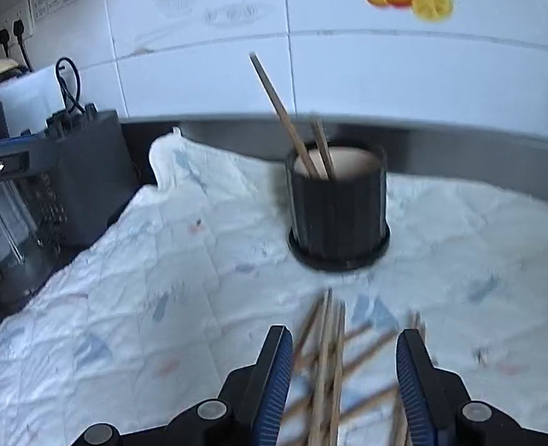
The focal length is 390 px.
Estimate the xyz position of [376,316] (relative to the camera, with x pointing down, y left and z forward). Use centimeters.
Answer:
(8.6, -9.4, 33.9)

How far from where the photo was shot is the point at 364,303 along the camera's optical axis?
35.4 centimetres

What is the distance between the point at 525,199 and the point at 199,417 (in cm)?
43.9

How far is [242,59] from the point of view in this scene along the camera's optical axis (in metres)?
0.492

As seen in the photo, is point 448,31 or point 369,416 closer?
point 369,416

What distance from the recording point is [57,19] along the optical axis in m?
0.599

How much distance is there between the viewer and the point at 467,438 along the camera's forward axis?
62mm

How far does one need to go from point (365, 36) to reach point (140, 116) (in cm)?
40.7

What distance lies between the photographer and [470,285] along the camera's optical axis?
0.345m

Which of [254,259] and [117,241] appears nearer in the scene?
[254,259]

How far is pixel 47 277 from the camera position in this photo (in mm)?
489

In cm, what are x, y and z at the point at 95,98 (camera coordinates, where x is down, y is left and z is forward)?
(-23.7, 35.4, 66.3)

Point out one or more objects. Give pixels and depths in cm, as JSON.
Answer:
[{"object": "scattered chopsticks", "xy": [324, 404], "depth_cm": 27.0}, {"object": "dark ribbed holder", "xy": [338, 210], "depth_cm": 36.0}]

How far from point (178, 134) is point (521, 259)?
1.635 ft

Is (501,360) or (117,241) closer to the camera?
(501,360)

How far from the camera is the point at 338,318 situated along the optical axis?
0.344 m

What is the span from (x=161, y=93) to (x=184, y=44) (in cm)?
9.8

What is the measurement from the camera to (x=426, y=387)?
0.080 metres
